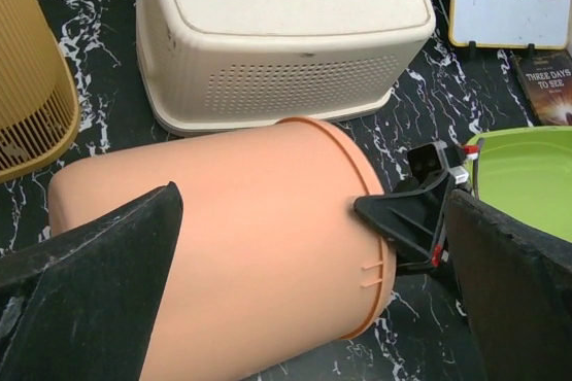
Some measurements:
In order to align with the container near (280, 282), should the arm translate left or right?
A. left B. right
A
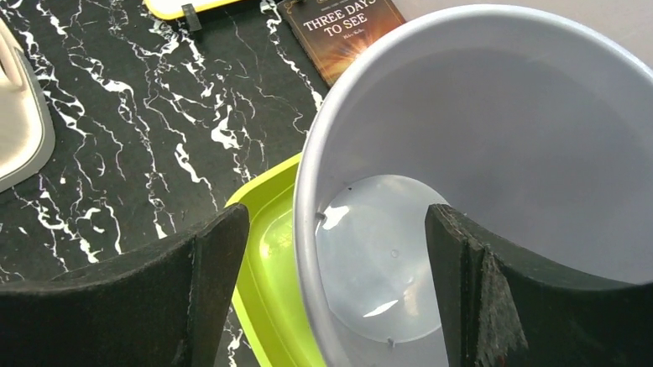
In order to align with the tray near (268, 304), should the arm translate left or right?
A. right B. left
B
